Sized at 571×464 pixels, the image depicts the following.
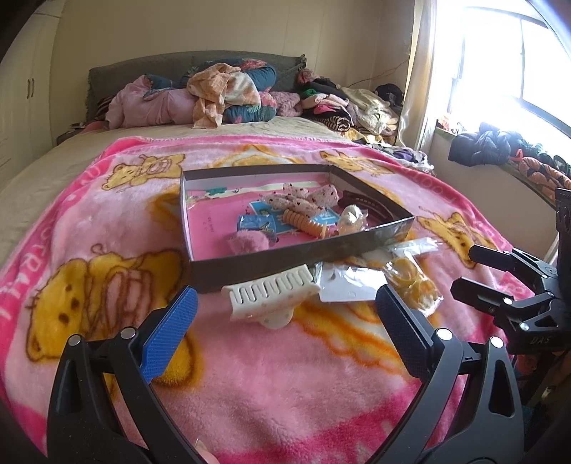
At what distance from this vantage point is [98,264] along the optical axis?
17.5 centimetres

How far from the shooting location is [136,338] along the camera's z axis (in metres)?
0.059

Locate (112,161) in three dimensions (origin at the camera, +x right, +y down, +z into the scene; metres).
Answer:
(-0.466, -0.178, 0.441)

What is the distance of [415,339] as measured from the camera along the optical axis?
65 mm

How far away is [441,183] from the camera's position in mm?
524

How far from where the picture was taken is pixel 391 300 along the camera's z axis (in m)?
0.091

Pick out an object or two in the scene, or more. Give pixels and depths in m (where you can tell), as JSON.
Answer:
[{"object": "orange spiral tie", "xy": [303, 221]}, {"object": "cluttered sill", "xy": [500, 143]}, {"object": "shallow dark box", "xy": [286, 258], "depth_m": 0.203}, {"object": "white hair clip", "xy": [271, 293], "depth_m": 0.161}, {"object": "white earring card", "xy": [348, 287], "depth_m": 0.196}]

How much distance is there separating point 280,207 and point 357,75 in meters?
2.702

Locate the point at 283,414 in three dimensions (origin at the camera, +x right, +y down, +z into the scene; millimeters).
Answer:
(-1, 129, 110)

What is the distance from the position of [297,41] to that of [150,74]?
1.527 meters

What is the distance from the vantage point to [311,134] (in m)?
1.028

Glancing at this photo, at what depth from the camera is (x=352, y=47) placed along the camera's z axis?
6.123 ft

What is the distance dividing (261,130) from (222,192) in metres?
0.707

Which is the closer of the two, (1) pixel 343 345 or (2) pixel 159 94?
(1) pixel 343 345

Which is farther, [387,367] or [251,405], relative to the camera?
[387,367]

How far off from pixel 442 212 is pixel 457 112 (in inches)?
90.35

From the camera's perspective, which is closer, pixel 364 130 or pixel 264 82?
pixel 264 82

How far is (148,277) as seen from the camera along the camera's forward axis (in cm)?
18.2
